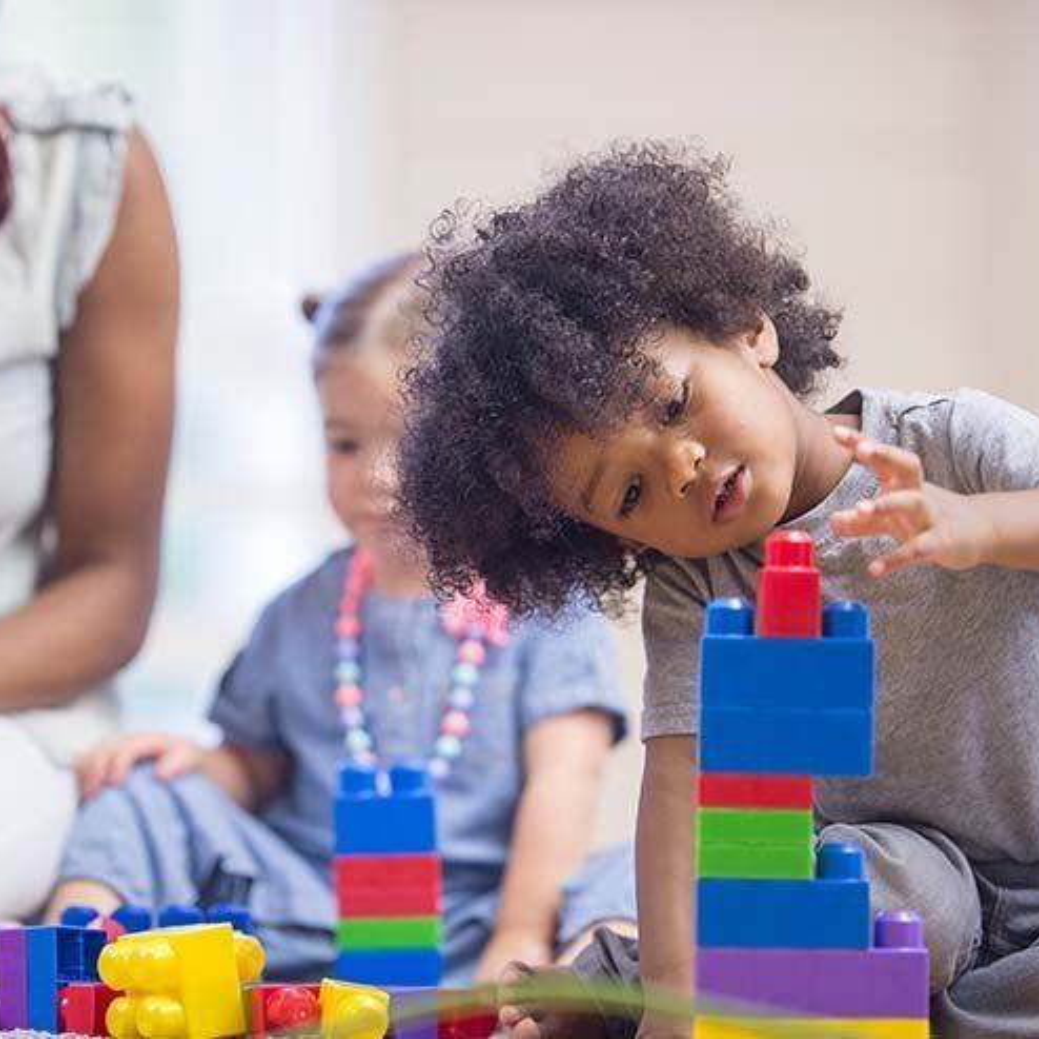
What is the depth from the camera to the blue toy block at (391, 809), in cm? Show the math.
Edges: (332, 809), (436, 809)
True span parallel to the image plane ≈ 7.4 cm
Apparent span = 436 − 332 = 104 px
Focal length ≈ 4080 px
Depth = focal length × true span / apparent span = 4080 × 7.4 / 104 = 290.3 cm
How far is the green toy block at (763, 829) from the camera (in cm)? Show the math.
Edges: (697, 826), (814, 828)
True span parallel to the image plane ≈ 6.4 cm
Apparent span = √((814 − 697)² + (828 − 826)²) = 117 px
Depth = focal length × true span / apparent span = 4080 × 6.4 / 117 = 223.2 cm
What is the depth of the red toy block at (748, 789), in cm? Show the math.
Edges: (698, 789), (813, 793)
True span parallel to the image plane ≈ 6.3 cm
Apparent span = √((813 − 698)² + (793 − 789)²) = 115 px
Depth = focal length × true span / apparent span = 4080 × 6.3 / 115 = 223.5 cm
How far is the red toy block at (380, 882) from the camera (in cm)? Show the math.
Edges: (334, 885), (441, 883)
True span parallel to the image plane ≈ 7.7 cm
Apparent span = √((441 − 334)² + (885 − 883)²) = 107 px
Depth = focal length × true span / apparent span = 4080 × 7.7 / 107 = 293.6 cm
